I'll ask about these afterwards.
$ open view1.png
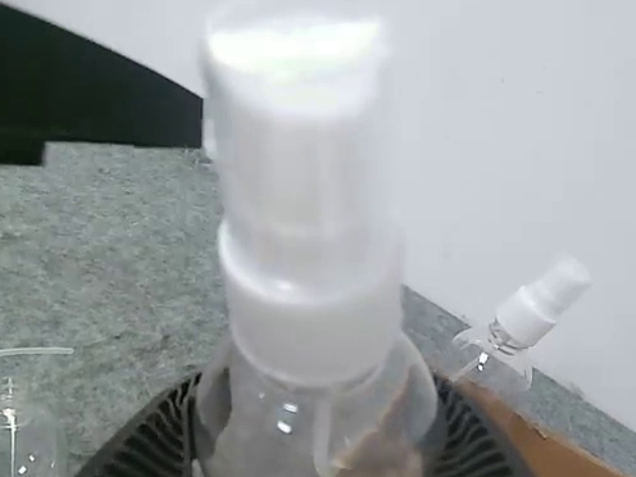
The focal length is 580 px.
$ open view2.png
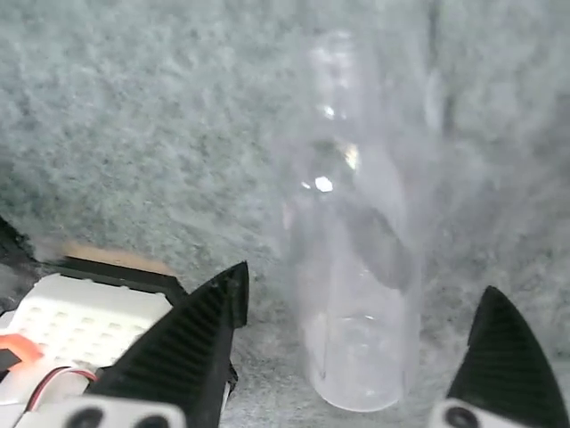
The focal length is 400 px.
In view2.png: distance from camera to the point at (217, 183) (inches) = 6
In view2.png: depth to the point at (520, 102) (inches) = 5
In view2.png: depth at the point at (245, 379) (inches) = 8
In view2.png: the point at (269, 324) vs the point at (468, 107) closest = point at (468, 107)
